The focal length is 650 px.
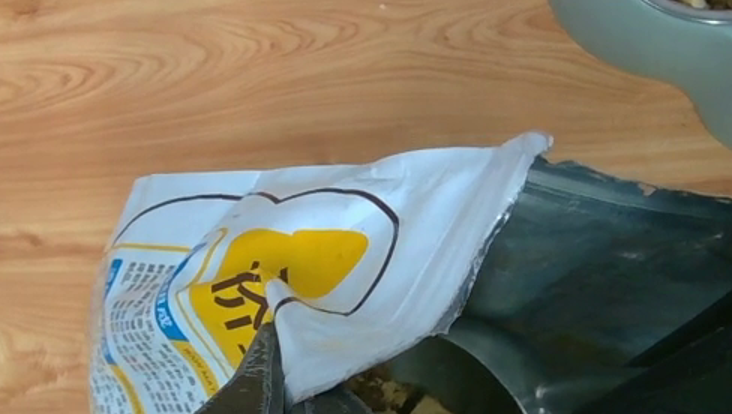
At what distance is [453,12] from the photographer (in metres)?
0.424

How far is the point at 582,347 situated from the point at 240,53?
305 millimetres

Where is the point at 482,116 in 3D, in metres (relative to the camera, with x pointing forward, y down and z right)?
(0.414, -0.055, 0.069)

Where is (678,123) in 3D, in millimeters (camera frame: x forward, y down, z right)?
(405, -47, 180)

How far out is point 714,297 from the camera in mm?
191

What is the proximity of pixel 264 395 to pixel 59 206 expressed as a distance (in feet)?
1.256

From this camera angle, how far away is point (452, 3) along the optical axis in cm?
42.5

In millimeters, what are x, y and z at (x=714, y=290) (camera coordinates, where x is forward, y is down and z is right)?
(191, 24, 97)

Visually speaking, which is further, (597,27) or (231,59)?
(231,59)

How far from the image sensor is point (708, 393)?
0.515ft

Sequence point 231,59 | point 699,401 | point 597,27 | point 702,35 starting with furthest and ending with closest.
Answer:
1. point 231,59
2. point 597,27
3. point 702,35
4. point 699,401

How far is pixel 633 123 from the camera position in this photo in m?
0.407

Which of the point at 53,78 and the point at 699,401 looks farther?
the point at 53,78

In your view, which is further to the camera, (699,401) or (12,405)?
(12,405)

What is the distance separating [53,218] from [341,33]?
0.759 feet

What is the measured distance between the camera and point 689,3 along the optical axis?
1.260 feet

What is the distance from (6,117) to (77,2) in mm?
96

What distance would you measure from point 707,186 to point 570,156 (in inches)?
3.05

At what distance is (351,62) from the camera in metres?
0.426

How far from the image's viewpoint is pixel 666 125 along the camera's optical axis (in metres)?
0.405

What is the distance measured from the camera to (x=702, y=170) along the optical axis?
15.75 inches

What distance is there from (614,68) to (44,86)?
0.374m

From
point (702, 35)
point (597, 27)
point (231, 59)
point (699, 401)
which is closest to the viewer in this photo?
point (699, 401)
